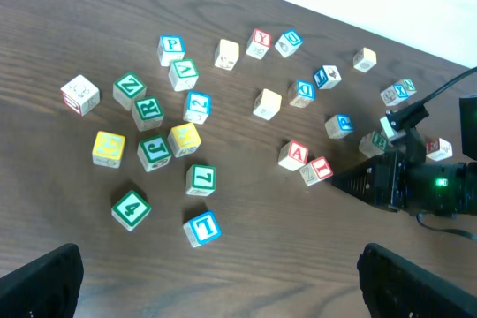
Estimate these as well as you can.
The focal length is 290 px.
Pushing the cube seen at (109,141) rightward: does that bring it nearer the image centre?
Answer:
Yes.
If the robot kept only the left half of the image, would the cube seen at (109,141) still be visible?
Answer:
Yes.
